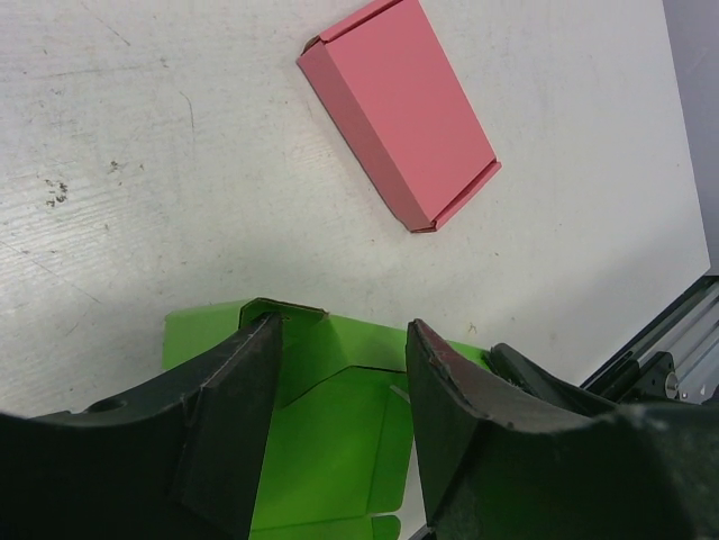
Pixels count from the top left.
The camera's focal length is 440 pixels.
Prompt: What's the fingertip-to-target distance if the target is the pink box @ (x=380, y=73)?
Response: roughly 16.9 cm

